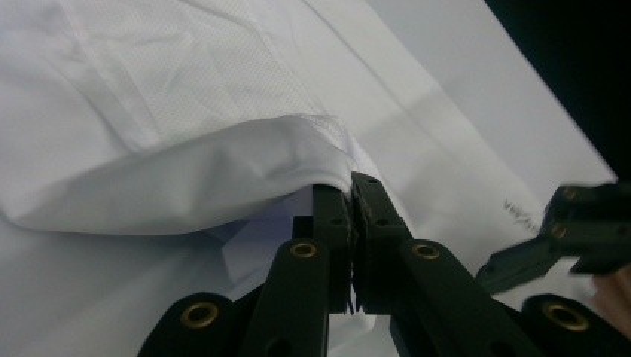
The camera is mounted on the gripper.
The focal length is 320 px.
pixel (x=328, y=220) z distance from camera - 8.5 centimetres
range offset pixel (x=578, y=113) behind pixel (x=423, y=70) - 14.3 centimetres
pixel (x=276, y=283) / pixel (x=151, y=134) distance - 13.8 centimetres
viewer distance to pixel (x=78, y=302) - 13.0 centimetres
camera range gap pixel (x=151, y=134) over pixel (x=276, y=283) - 10.6 centimetres
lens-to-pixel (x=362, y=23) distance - 29.1 centimetres
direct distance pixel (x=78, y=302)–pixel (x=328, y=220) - 11.6 centimetres
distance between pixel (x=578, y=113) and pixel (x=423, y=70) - 30.4 centimetres
